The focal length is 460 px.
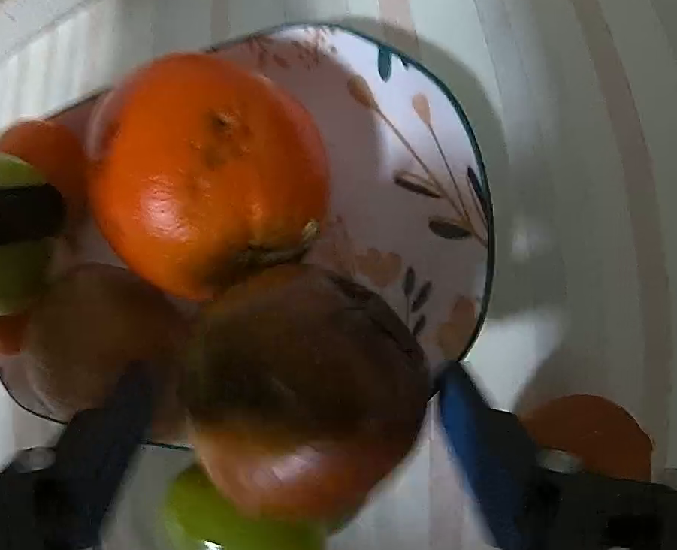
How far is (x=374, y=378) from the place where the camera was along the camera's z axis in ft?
0.315

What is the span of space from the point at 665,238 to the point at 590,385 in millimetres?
58

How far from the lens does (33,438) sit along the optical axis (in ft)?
0.739

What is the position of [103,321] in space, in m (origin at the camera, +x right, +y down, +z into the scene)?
(-0.074, 0.016, 0.133)

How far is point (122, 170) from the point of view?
0.353 ft

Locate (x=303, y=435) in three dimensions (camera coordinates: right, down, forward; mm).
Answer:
(-7, 33, 91)

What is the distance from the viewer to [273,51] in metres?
0.157

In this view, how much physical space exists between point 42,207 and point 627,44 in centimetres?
21.4

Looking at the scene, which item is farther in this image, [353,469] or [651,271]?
[651,271]

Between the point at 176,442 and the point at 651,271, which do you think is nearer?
the point at 651,271

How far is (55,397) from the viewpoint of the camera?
13.6cm

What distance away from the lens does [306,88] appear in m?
0.160

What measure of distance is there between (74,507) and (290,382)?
49mm

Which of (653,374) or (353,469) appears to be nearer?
(353,469)

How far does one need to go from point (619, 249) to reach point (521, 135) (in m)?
0.053

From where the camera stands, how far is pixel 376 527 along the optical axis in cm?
16.3

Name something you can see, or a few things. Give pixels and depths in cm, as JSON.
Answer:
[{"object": "dark brown-red persimmon", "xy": [304, 397], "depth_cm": 9.2}, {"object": "plate", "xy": [447, 186], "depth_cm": 14.0}, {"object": "orange fruit", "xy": [590, 434], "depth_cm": 10.6}]

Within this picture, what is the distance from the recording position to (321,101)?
159 millimetres
